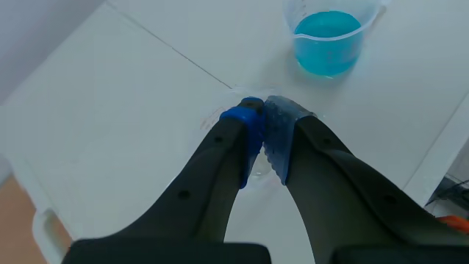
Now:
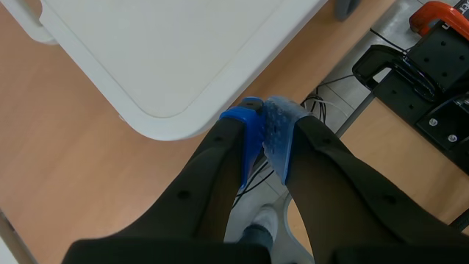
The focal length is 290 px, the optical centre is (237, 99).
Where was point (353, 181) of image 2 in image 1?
on the gripper
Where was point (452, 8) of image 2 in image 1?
out of view
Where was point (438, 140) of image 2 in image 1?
out of view
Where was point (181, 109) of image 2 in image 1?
out of view
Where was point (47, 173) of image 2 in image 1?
out of view
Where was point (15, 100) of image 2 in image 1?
out of view
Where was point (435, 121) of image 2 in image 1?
out of view
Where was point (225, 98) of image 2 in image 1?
out of view
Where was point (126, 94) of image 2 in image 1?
out of view
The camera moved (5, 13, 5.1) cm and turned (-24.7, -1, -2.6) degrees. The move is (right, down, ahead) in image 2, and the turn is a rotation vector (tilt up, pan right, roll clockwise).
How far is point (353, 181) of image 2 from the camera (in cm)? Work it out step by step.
In image 1: it moves with the camera, so can't triangulate
Depth by eye ≈ 7.2 cm
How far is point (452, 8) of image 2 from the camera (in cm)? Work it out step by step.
In image 1: out of view, so can't triangulate
Depth by eye ≈ 37.4 cm
